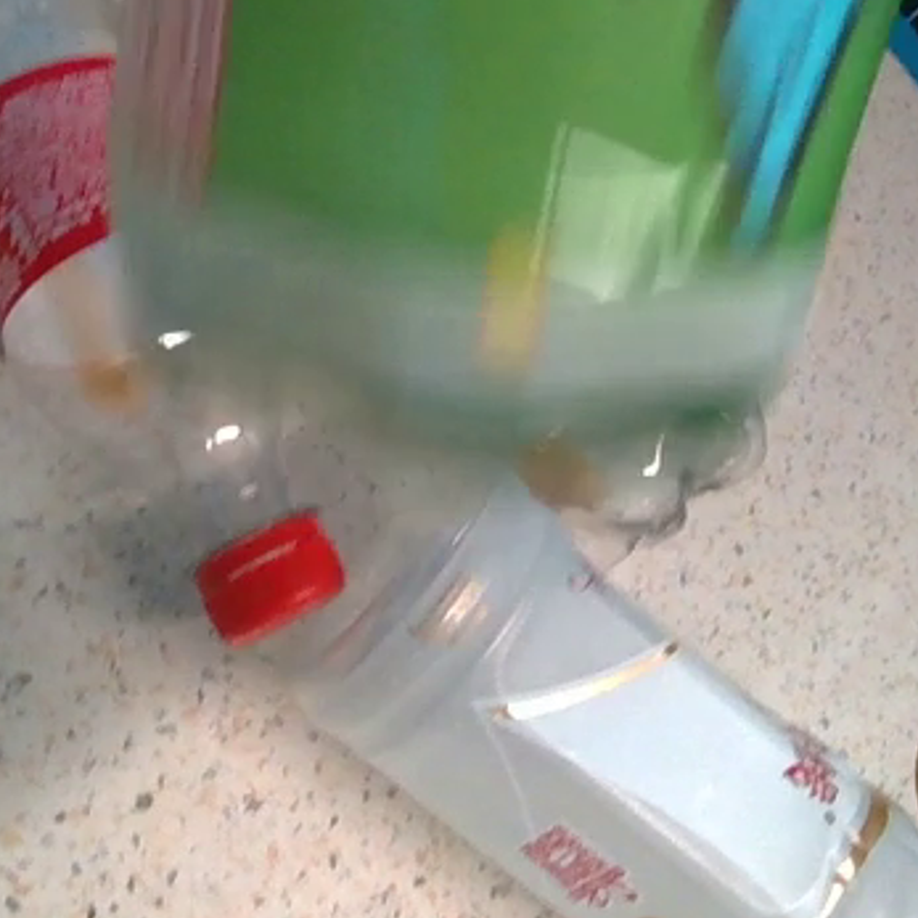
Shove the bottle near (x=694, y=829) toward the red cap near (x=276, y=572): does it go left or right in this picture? left
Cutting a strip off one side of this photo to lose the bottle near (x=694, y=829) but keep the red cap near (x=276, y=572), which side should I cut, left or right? right
